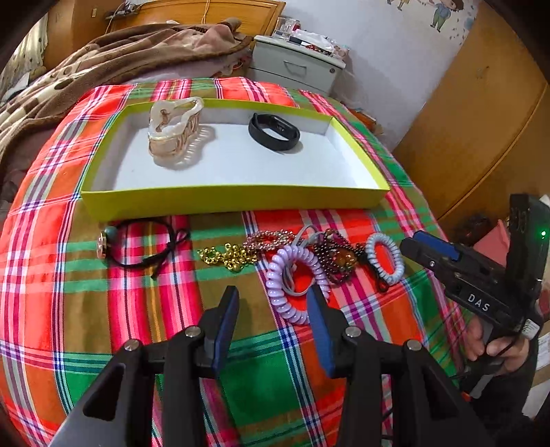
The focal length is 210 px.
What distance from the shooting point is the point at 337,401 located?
106 millimetres

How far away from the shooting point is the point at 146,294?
116 millimetres

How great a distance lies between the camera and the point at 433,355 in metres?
0.142

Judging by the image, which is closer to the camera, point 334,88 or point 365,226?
point 365,226

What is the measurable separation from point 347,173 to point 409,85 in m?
1.311

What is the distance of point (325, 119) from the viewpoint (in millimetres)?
263

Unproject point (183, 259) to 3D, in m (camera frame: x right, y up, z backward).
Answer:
(-0.061, -0.016, -0.136)

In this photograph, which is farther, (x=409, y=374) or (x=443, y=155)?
(x=443, y=155)

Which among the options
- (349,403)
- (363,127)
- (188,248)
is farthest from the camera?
(363,127)

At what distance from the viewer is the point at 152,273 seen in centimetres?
12.4

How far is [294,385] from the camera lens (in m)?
0.107

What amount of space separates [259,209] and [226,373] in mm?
122

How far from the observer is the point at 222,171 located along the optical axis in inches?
7.21

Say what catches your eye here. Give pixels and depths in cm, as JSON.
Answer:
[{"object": "lilac coil", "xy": [295, 285], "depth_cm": 14.5}]

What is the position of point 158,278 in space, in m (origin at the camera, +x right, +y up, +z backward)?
(-0.075, -0.028, -0.124)

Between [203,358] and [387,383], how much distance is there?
5.81 inches

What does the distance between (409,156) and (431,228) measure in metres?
1.086

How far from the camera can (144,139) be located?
18.3cm
